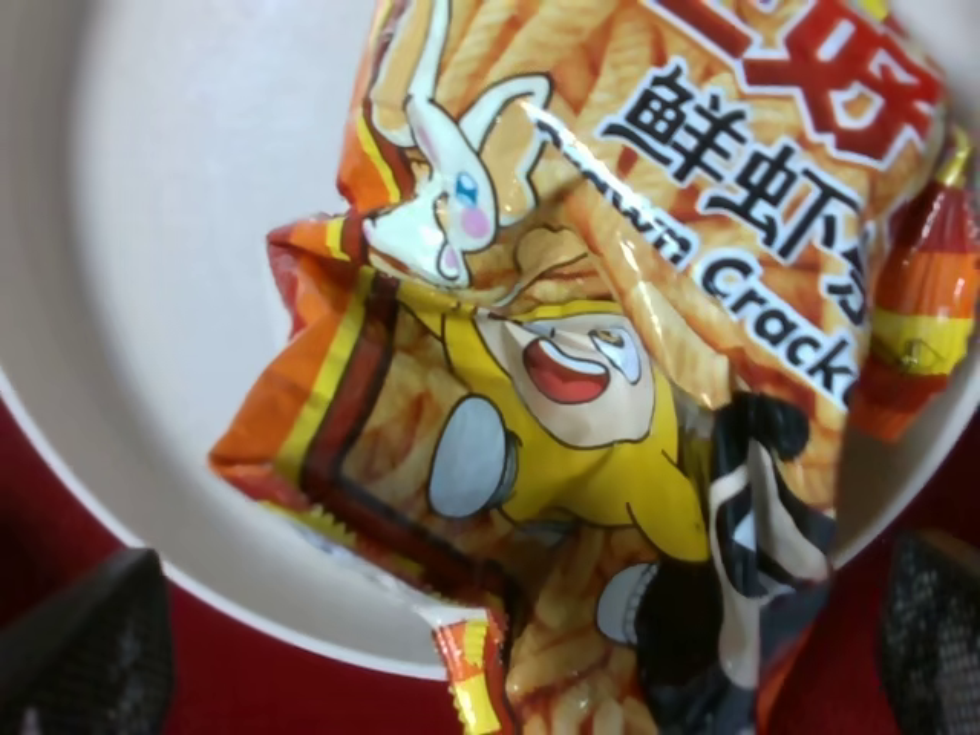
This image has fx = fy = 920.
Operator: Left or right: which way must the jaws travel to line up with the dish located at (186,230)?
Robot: Left!
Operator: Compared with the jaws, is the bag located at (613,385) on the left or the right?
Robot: I'd say right.
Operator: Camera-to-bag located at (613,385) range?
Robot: 182 mm or so.
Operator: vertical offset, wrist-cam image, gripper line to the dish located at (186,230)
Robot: Roughly 23 mm up.
